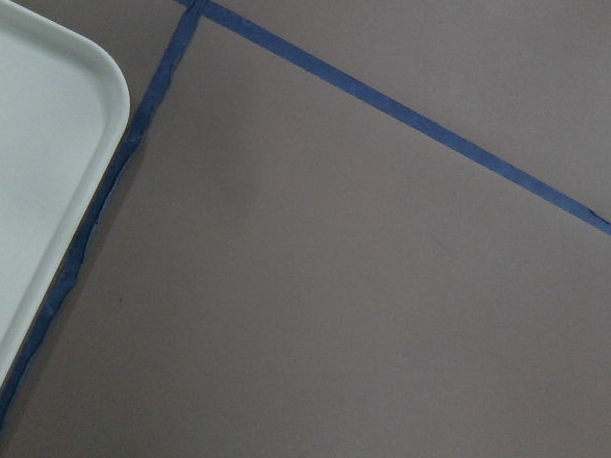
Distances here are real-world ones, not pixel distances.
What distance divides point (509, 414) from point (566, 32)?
0.262m

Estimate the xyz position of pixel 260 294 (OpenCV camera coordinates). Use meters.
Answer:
(-0.025, 0.037, 0.276)

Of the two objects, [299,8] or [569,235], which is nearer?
[299,8]

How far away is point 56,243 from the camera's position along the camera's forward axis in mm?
244

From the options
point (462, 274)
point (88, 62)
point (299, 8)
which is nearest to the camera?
point (88, 62)

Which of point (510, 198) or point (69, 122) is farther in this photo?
point (510, 198)

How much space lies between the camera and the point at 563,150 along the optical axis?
32.8 centimetres

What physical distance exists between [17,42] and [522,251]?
0.317m

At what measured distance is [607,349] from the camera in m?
0.339

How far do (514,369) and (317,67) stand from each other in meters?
0.232

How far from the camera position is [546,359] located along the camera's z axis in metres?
0.326

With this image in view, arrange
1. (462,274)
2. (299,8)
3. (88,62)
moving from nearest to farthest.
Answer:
(88,62) → (299,8) → (462,274)

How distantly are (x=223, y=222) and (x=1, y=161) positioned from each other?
0.367ft

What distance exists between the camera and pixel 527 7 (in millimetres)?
320

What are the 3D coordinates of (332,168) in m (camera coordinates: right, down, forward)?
(0.016, -0.036, 0.286)

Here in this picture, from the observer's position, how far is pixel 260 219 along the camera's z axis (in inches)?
10.85

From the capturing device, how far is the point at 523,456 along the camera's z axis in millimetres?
321

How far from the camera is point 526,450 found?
322mm

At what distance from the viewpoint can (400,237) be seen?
0.298 metres

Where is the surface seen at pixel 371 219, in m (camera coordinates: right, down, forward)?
(0.040, -0.006, 0.293)

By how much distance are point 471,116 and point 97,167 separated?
22.5cm

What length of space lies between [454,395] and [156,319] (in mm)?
190

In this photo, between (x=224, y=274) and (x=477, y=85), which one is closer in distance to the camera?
(x=224, y=274)
